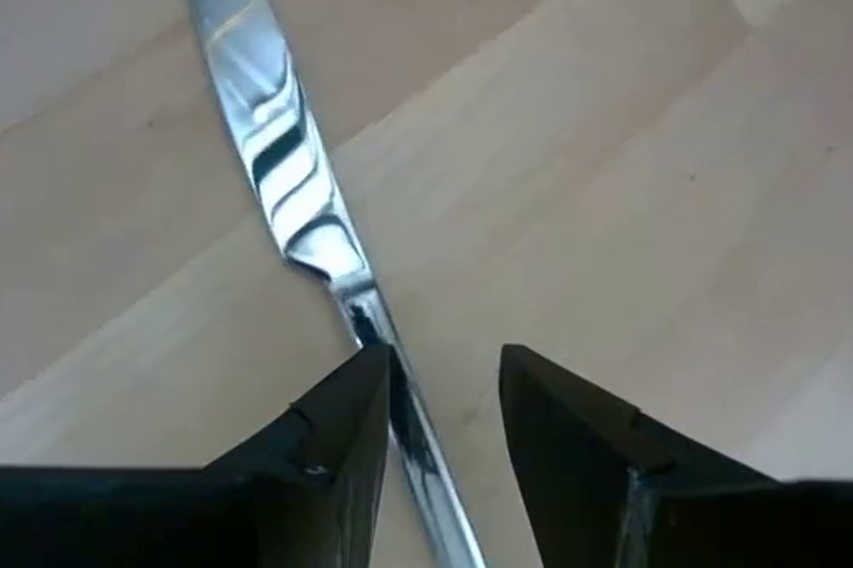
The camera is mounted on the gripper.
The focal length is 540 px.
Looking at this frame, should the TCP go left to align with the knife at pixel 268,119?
yep
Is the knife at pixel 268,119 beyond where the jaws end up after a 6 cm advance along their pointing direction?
nope
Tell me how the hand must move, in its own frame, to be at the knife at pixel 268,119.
left 3.7 cm / up 4.7 cm / forward 3.8 cm
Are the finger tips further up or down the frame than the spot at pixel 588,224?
down
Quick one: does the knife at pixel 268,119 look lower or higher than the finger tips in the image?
higher
